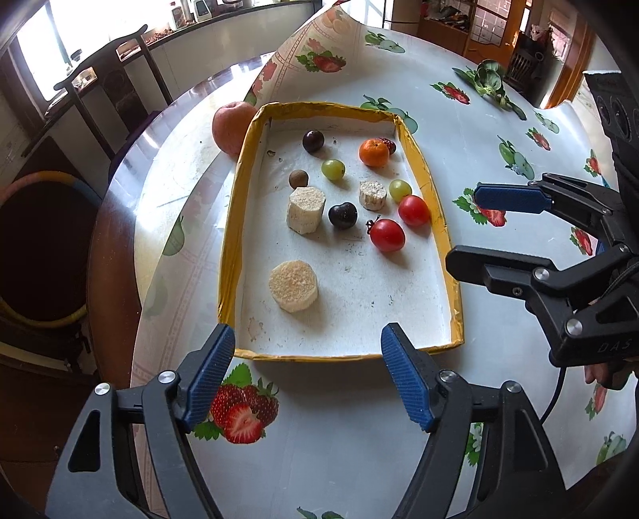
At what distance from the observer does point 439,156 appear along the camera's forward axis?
0.290 metres

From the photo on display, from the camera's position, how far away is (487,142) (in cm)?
29.8

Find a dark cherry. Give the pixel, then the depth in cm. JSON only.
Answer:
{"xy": [342, 215], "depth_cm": 22.3}

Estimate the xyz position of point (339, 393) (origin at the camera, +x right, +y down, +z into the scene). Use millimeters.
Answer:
(27, 108, 181)

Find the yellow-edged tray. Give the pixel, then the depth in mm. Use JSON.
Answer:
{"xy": [239, 223], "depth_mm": 212}

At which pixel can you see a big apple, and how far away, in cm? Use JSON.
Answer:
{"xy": [229, 127], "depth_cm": 25.8}

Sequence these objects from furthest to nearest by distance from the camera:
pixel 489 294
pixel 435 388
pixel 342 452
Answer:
pixel 489 294
pixel 342 452
pixel 435 388

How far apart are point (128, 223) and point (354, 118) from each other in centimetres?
36.7

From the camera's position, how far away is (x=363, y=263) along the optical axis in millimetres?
223

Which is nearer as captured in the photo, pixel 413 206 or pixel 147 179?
pixel 413 206

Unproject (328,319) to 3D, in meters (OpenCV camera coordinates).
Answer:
(0.018, 0.048, 0.202)

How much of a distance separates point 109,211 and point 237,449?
1.349 feet

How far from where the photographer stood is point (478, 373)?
17.1 centimetres

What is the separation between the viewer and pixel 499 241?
23.3 centimetres

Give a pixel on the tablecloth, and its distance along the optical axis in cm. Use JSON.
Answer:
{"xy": [340, 418], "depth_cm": 17.2}

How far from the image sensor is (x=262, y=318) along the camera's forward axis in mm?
204

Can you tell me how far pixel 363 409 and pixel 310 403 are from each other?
44 millimetres

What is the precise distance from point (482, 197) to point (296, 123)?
0.835 feet

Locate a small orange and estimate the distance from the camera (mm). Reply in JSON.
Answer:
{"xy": [373, 151], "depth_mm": 254}

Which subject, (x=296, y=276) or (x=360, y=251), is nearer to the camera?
(x=296, y=276)

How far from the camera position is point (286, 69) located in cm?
32.6

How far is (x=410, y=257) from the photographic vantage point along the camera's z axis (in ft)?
0.736
